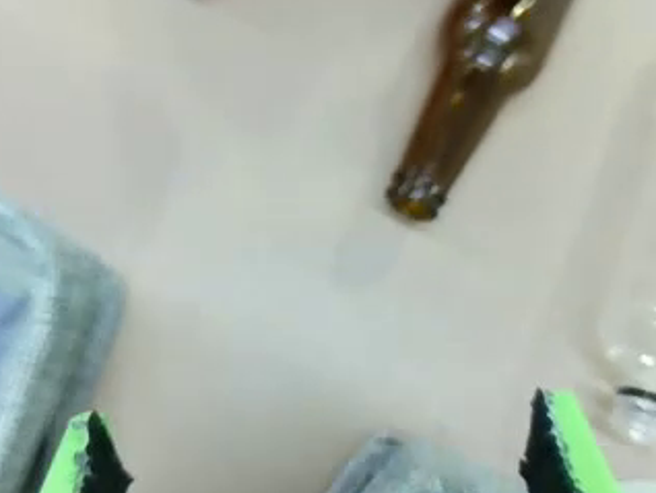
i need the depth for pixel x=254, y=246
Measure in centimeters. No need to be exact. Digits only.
34
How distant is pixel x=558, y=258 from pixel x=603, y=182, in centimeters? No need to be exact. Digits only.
5
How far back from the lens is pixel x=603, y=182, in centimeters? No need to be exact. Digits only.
37
